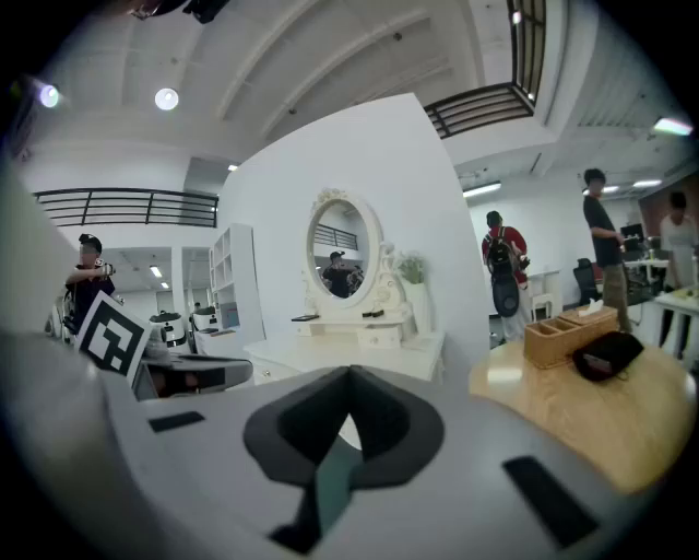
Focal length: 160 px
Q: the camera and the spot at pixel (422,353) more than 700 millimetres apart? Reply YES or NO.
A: NO
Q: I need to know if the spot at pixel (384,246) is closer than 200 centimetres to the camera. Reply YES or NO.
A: YES
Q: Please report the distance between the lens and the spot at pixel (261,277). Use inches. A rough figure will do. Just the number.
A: 62
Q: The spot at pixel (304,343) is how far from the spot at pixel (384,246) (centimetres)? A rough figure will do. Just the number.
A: 62
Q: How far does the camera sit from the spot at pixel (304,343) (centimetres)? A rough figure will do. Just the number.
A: 79
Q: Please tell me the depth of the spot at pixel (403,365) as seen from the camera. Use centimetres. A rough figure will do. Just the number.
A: 41
